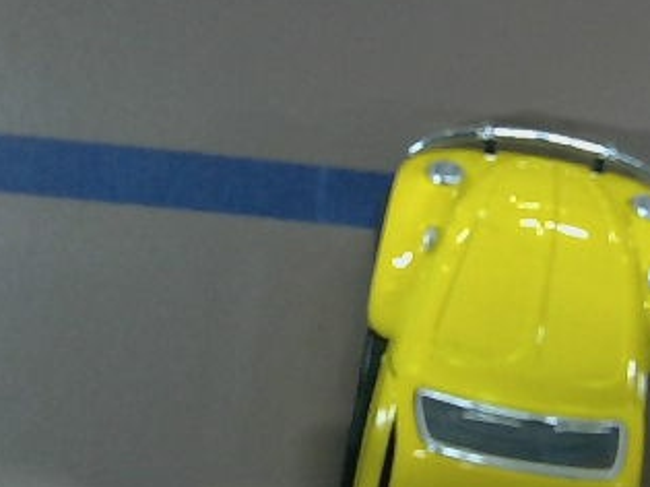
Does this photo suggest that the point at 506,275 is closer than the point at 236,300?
Yes

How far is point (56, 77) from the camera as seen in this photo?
0.162 meters

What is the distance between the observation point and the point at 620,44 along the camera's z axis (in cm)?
15.6

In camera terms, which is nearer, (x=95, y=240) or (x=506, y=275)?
(x=506, y=275)

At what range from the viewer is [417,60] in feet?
0.519

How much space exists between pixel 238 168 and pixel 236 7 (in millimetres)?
27

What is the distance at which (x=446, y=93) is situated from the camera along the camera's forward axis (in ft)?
0.521

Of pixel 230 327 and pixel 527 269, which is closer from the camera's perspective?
pixel 527 269

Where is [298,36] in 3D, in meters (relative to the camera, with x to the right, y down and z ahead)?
(-0.004, -0.034, 0.159)

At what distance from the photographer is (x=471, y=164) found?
14.6cm

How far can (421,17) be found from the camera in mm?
157

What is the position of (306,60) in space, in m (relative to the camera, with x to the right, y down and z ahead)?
(-0.003, -0.030, 0.159)

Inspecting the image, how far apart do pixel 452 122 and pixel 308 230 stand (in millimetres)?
30

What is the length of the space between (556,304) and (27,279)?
0.090m

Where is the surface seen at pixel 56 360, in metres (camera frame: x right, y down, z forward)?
(-0.046, 0.020, 0.169)

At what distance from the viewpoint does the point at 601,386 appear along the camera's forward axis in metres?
0.132

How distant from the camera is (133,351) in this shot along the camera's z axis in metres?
0.168

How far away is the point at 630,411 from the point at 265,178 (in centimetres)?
7.0

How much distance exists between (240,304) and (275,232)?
14mm

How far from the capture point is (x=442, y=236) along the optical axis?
140mm

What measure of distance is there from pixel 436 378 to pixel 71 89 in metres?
0.078
